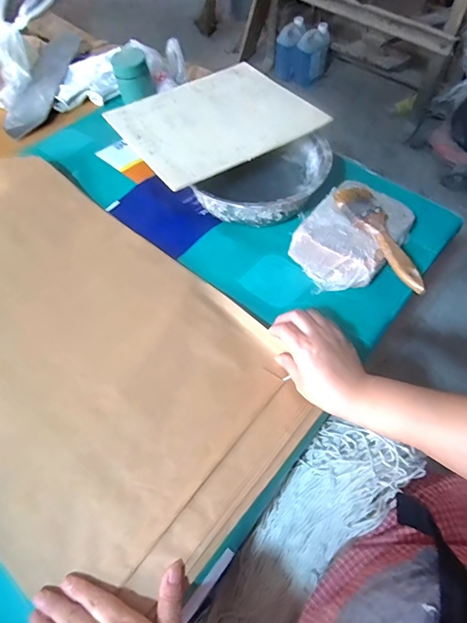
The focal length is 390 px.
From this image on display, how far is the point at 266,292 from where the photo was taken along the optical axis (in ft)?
1.729

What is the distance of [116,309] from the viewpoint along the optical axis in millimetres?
497

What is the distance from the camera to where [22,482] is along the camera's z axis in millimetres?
402

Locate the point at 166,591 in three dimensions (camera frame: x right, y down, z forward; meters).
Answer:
(-0.060, 0.248, 0.342)

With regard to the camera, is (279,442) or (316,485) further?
(316,485)

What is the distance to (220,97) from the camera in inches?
25.02

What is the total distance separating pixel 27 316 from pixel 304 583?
1.522 ft

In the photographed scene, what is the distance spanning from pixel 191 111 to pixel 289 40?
5.522 feet

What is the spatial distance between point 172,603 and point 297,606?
0.163m

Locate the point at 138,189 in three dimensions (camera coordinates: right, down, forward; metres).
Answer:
(-0.156, -0.199, 0.631)

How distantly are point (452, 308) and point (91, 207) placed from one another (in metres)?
1.118

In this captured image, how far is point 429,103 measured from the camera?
1.773 m

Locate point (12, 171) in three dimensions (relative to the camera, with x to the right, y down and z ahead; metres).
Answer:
(-0.354, -0.224, 0.620)

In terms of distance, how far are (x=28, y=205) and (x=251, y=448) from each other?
0.476m

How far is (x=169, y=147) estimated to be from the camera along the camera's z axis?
563 mm

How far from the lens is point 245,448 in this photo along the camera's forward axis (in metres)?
0.420

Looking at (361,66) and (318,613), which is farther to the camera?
(361,66)

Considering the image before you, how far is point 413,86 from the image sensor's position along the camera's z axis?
1865mm

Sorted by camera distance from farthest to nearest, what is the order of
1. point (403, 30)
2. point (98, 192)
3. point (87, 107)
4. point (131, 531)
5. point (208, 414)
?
point (403, 30) → point (87, 107) → point (98, 192) → point (208, 414) → point (131, 531)

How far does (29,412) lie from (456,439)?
439 millimetres

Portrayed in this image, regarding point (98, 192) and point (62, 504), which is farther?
point (98, 192)

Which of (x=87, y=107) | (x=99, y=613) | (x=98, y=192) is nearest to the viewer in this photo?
(x=99, y=613)

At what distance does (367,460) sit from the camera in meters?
0.474
